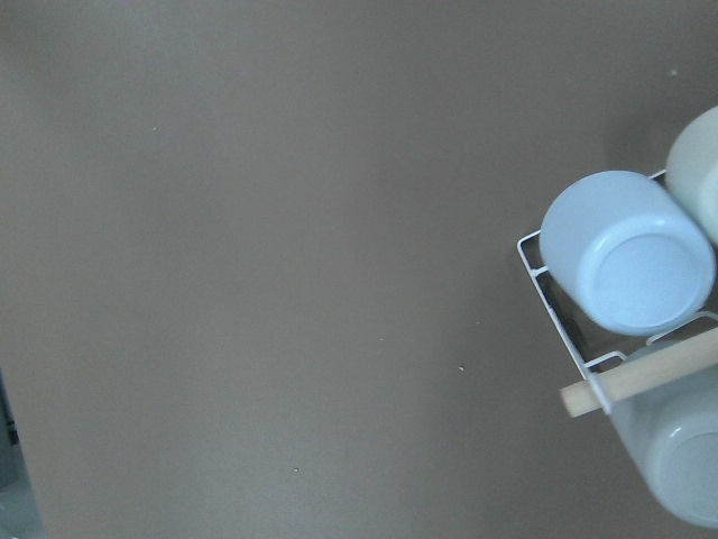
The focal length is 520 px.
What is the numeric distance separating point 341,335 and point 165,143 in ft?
0.74

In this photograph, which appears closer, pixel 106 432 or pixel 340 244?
pixel 340 244

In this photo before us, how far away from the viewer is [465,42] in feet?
1.29

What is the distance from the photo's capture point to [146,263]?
0.47 metres

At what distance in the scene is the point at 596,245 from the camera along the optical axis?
244 millimetres

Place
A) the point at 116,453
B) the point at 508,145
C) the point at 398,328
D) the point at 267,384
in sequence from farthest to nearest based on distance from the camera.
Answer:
1. the point at 116,453
2. the point at 267,384
3. the point at 398,328
4. the point at 508,145

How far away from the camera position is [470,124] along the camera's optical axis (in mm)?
398

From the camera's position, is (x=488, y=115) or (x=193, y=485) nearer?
(x=488, y=115)

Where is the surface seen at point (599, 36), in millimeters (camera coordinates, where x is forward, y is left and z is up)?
(373, -172, 169)

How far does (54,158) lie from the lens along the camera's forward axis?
0.48m

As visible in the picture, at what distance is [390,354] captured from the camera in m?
0.43

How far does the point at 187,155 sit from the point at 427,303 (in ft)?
0.79

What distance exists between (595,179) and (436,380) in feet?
0.68

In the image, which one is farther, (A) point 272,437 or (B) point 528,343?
(A) point 272,437

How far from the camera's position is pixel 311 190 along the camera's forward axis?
0.43 metres

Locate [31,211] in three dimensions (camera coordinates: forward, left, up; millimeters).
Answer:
(493, 310, 58)

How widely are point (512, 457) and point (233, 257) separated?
0.28 meters

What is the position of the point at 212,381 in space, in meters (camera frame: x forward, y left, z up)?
(0.466, 0.131, -0.097)

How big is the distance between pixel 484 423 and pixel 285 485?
18.2 centimetres

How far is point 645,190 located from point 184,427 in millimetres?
414

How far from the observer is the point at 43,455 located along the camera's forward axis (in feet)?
1.69

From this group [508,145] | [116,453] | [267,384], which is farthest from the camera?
[116,453]

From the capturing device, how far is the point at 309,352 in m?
0.44
